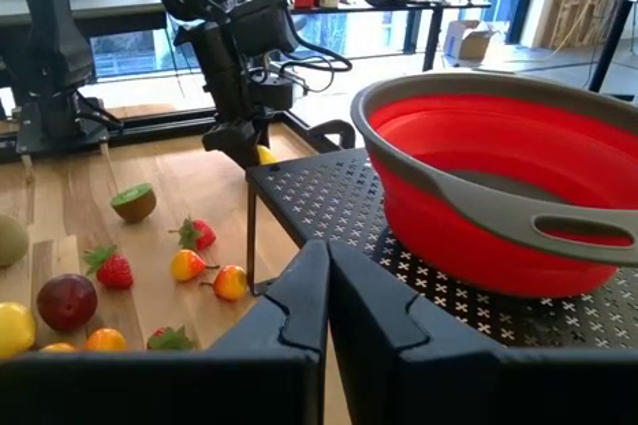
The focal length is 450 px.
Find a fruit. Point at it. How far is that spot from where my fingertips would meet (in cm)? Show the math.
Where the fingertips would meet: pixel (334, 255), depth ≈ 10.9 cm
Fruit: pixel (67, 294), depth ≈ 36.9 cm
Forward = object depth - fingertip depth = 36.9 - 10.9 = 26.0 cm
Right of the fingertips ≈ -19.7 cm
Down from the fingertips ≈ 7.7 cm
Distance = √(forward² + right² + down²) = √(26.0² + (-19.7)² + 7.7²) = 33.5 cm
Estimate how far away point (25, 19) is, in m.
0.851
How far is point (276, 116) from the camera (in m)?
0.810
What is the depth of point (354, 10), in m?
2.501
